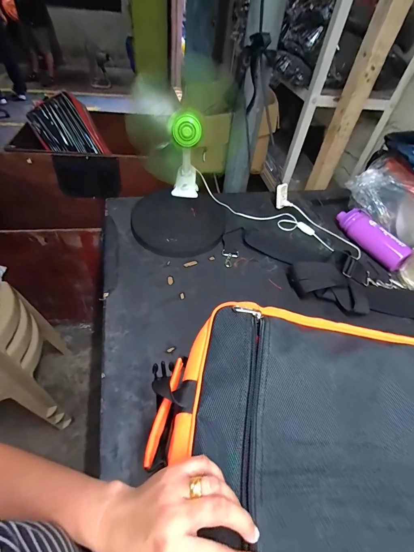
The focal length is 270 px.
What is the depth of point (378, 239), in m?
0.800
